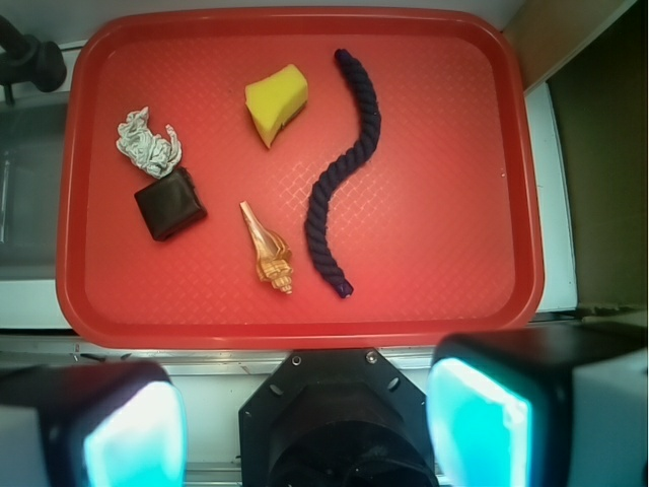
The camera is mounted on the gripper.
Operator: Point [347, 335] is how far from the camera (m)?
Robot: 0.266 metres
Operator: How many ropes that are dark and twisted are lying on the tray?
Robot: Just one.
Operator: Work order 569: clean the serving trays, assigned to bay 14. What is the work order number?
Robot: The work order number is 569.
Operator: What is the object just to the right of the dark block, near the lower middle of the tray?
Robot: It is a golden-brown spiral seashell.
Operator: In the actual world, the tray @ [457, 293] is how far from point [347, 335] (m)?
Robot: 0.105 metres
Operator: What is the distance between the camera and the sponge @ [276, 103] (m)?
Robot: 0.268 metres
Operator: Give me the range from the camera to the tray @ [457, 293]. Give it in m.
Robot: 0.287 metres
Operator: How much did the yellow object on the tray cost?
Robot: Can't tell from the photo.
